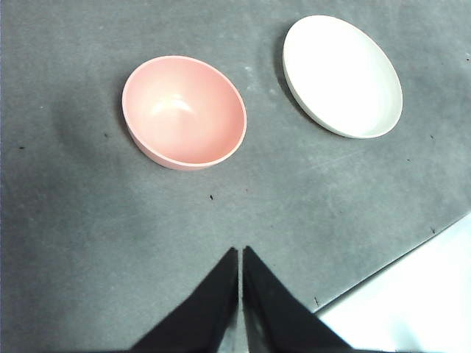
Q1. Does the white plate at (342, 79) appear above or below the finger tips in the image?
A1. above

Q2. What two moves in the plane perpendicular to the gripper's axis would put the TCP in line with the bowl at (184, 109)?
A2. left by 6.4 cm, up by 1.1 cm

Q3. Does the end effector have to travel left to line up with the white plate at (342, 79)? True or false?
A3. false

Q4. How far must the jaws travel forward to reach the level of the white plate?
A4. around 41.1 cm

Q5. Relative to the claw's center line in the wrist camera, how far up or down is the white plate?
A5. up by 3.3 cm

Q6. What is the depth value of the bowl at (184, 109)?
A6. around 37.1 cm

